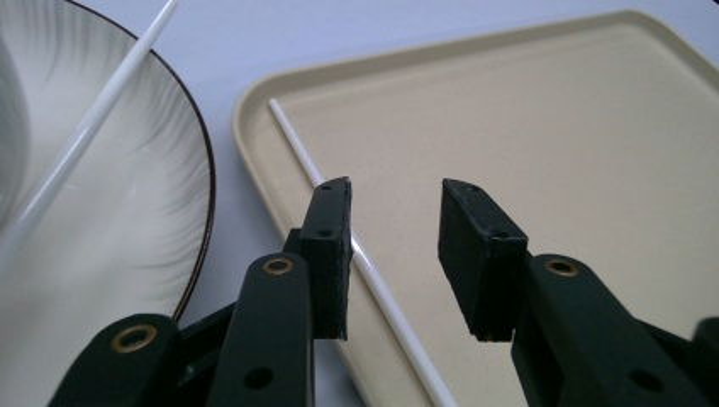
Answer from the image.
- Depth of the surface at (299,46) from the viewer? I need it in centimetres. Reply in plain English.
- I'd estimate 20.0cm.
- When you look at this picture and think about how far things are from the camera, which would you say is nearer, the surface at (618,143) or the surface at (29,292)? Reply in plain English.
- It's the surface at (29,292).
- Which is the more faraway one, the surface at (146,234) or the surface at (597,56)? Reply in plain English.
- the surface at (597,56)
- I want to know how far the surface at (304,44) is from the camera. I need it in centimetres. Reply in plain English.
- Maybe 20.2cm.
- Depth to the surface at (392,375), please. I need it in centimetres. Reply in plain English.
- The camera is 12.9cm from the surface at (392,375).
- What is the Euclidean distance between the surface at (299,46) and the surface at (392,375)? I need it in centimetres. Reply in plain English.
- Close to 16.9cm.
